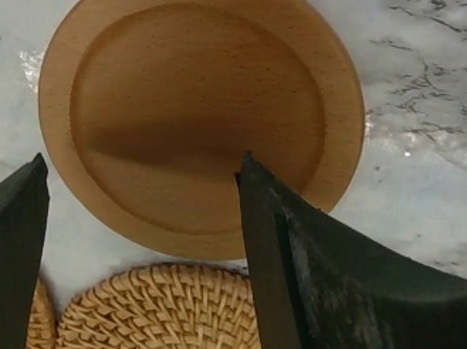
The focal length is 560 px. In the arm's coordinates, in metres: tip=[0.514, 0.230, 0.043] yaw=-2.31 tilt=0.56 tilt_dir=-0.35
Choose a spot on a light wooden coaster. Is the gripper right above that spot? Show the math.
Light wooden coaster: pixel (202, 104)
Spot straight below the gripper: (154, 152)
Gap right in the image ≈ 0.014 m
Gap up in the image ≈ 0.016 m
Image right, in the arm's axes = (cos(yaw), sin(yaw)) = (cos(-2.31), sin(-2.31)) = (-0.674, -0.739)
Image up, in the arm's axes = (-sin(yaw), cos(yaw)) = (0.739, -0.674)
Move = gap right · image right + gap up · image up = 0.014 · (-0.674, -0.739) + 0.016 · (0.739, -0.674) = (0.002, -0.021) m
Target = tip + move = (0.514, 0.230) + (0.002, -0.021) = (0.516, 0.209) m
Distance to move = √(0.002² + (-0.021)²) = 0.021 m
Lined up (within 0.02 m)? 0.021 ≥ 0.02, so no
